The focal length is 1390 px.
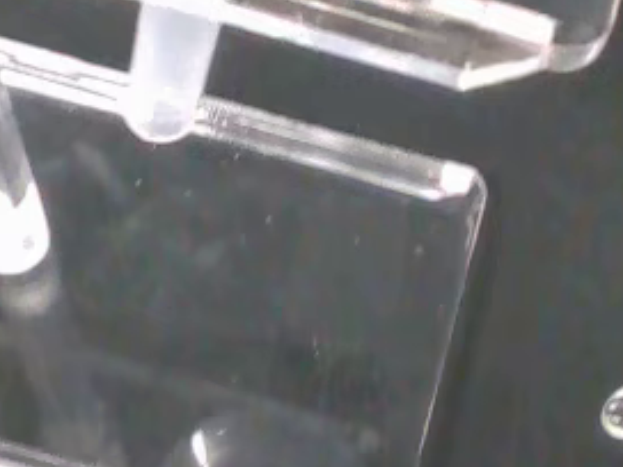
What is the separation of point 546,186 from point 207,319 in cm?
8.8

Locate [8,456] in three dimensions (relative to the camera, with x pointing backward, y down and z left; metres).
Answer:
(-0.301, 0.047, 0.064)

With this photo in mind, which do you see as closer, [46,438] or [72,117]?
[46,438]

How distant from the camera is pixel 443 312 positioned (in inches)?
12.56

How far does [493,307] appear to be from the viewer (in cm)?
32.1

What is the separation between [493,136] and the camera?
0.339 meters

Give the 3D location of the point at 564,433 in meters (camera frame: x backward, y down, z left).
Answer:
(-0.309, 0.045, -0.057)

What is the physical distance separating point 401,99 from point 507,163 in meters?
0.030

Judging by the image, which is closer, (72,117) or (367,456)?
(367,456)

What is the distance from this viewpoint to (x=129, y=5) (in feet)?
1.146

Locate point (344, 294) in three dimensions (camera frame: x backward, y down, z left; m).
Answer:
(-0.319, 0.014, -0.008)

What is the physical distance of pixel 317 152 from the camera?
13.16 inches

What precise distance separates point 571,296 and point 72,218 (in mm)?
116

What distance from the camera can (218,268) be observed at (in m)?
0.320

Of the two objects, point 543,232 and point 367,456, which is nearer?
point 367,456

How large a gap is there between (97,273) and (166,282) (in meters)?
0.015

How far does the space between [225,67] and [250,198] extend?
1.41 inches

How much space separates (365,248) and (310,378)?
0.113ft

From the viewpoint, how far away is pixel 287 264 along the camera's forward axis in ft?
1.056

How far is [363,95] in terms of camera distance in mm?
342

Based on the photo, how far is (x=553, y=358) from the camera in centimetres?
31.6
